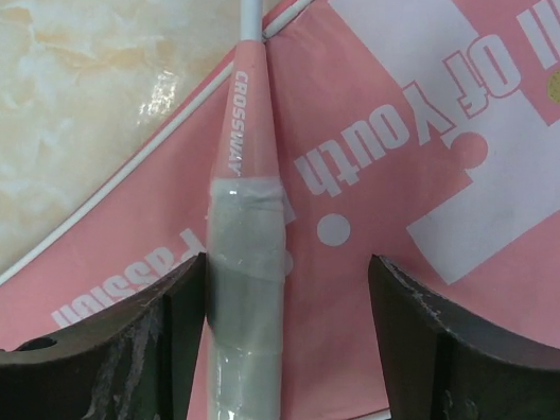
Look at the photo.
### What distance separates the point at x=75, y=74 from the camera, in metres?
approximately 0.167 m

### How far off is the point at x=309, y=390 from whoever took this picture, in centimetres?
approximately 15.4 cm

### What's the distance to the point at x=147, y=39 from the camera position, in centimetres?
approximately 15.9 cm

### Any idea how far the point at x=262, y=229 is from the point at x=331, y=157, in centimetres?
approximately 3.4 cm

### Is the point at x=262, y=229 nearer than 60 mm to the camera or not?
no

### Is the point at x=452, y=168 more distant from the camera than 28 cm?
no

